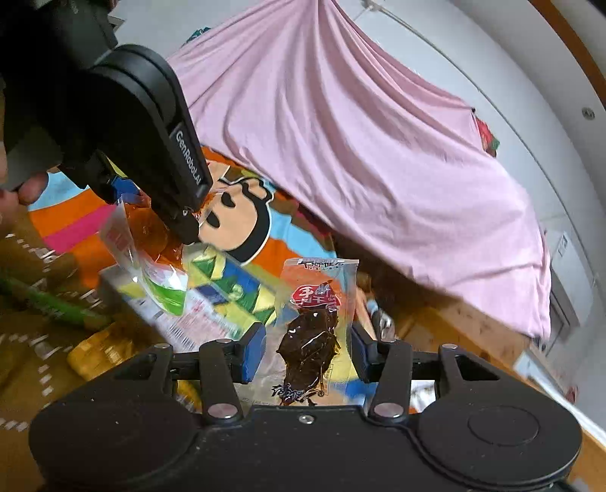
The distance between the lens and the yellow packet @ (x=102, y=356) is 17.5 centimetres.
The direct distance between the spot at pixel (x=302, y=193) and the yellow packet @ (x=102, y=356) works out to 65.2 centimetres.
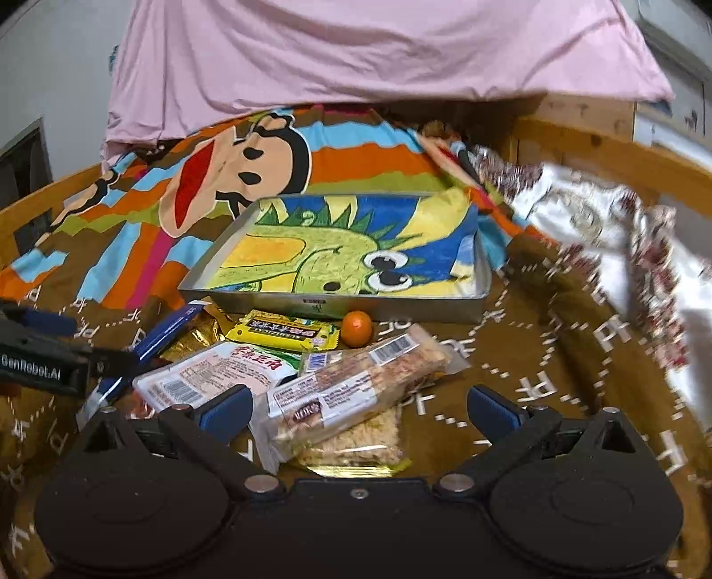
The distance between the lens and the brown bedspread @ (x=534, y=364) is 25.5 centimetres.
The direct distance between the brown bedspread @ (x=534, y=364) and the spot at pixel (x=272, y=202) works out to 48.0 centimetres.
